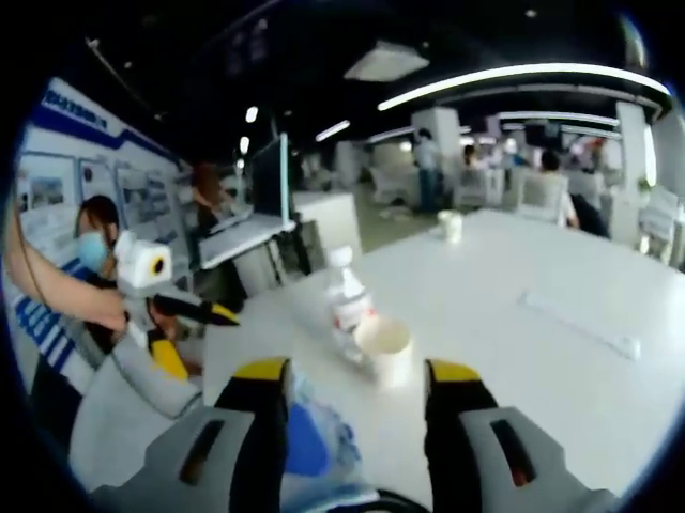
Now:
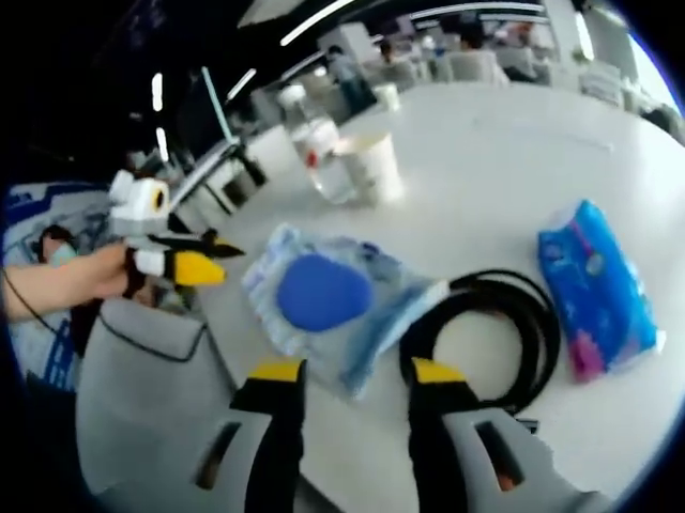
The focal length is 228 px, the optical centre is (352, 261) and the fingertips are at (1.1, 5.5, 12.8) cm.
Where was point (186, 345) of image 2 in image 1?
[178, 406]
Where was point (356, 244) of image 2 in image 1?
[339, 421]
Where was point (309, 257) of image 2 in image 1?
[300, 408]
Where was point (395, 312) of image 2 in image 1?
[332, 495]
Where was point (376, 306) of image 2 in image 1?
[326, 478]
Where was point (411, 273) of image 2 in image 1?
[361, 472]
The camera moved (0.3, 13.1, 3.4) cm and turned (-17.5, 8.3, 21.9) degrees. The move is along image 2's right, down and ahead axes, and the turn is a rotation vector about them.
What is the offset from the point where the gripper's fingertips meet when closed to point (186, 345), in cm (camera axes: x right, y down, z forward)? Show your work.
In image 1: (178, 406)
Lens distortion: too large to triangulate
Depth by eye ≈ 22.3 cm
Right of the camera ≈ -21.6 cm
Down from the camera ≈ 10.9 cm
From the fingertips = (right, down, depth) − fingertips = (-21.6, 10.9, 22.3) − (1.1, 5.5, 12.8) = (-22.7, 5.4, 9.5) cm
Would closing now pinch that exact spot? no
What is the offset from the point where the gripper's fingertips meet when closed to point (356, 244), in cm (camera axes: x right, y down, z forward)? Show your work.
In image 1: (339, 421)
Lens distortion: too large to triangulate
Depth by eye ≈ 23.7 cm
Right of the camera = (x − centre x) × depth / focal length = (356 − 352) × 23.7 / 228 = 0.4 cm
Down from the camera = (y − centre y) × depth / focal length = (244 − 261) × 23.7 / 228 = -1.8 cm
From the fingertips = (right, down, depth) − fingertips = (0.4, -1.8, 23.7) − (1.1, 5.5, 12.8) = (-0.7, -7.3, 10.9) cm
Would closing now pinch that exact spot? no
